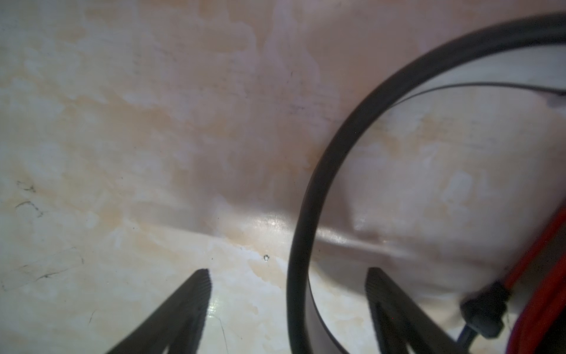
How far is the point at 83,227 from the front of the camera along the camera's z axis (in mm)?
119

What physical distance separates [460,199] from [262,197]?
4.13 inches

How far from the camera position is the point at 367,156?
0.329ft

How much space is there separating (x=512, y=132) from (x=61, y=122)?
225 millimetres

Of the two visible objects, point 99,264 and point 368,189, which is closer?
point 368,189

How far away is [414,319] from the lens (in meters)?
0.064

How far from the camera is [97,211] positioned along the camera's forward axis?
0.379ft

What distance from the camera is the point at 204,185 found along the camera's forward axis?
0.108 m

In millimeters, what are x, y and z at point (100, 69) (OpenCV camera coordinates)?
(-89, -44, 95)

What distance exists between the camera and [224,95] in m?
0.096

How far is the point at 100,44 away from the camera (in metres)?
0.092

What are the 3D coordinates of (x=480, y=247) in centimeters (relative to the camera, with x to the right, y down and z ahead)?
(11.0, 4.2, 11.1)

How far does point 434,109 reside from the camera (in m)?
0.093

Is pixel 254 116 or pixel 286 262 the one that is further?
pixel 286 262

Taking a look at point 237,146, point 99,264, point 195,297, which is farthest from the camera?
point 99,264

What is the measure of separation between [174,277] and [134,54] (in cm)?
12.0

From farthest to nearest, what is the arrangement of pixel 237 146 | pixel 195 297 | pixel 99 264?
pixel 99 264
pixel 237 146
pixel 195 297

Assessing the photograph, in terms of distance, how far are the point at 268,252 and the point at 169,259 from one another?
62 millimetres

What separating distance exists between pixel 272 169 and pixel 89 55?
3.94 inches

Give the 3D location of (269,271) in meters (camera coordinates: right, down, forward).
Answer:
(-0.010, 0.059, 0.122)

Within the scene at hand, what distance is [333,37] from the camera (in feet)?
0.286

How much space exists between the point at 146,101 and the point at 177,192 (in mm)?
46

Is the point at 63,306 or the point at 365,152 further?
the point at 63,306
